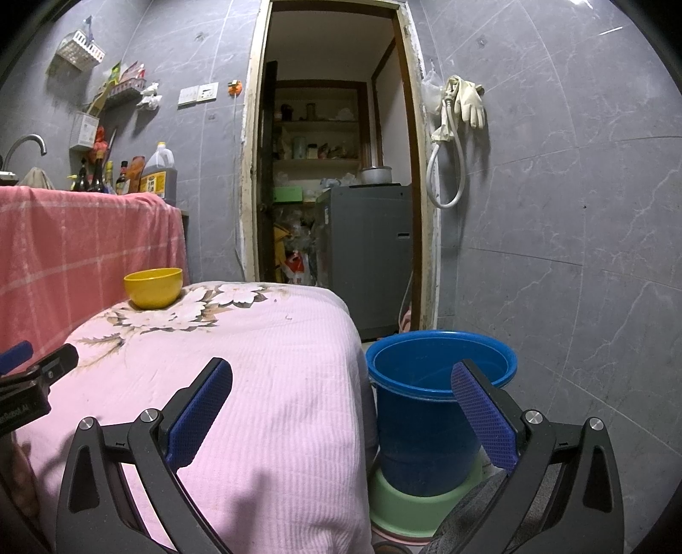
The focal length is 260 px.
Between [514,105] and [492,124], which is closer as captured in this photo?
[514,105]

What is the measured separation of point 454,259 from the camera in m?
1.01

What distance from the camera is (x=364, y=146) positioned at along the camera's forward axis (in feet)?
6.66

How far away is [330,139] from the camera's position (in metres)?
2.06

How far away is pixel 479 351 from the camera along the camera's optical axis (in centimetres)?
46.8

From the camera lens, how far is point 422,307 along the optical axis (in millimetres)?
1079

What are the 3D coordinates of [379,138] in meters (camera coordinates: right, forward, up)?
(0.342, 1.917, 1.205)

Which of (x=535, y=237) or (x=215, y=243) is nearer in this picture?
(x=535, y=237)

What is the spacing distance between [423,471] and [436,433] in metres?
0.11

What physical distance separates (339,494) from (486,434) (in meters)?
0.13

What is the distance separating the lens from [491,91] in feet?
2.00

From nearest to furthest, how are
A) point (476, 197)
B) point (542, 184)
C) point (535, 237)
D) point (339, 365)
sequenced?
1. point (339, 365)
2. point (542, 184)
3. point (535, 237)
4. point (476, 197)

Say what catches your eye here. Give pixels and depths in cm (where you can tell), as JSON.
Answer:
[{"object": "blue bucket", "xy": [426, 422], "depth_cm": 32.0}, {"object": "green basin", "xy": [397, 507]}]

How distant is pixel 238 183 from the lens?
85.6cm

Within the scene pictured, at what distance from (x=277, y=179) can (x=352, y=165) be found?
66.7 cm

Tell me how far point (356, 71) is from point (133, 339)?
99.01 inches

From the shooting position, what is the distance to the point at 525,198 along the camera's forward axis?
60.3cm

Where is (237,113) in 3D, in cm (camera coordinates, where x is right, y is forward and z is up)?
(-38.6, 79.4, 65.3)
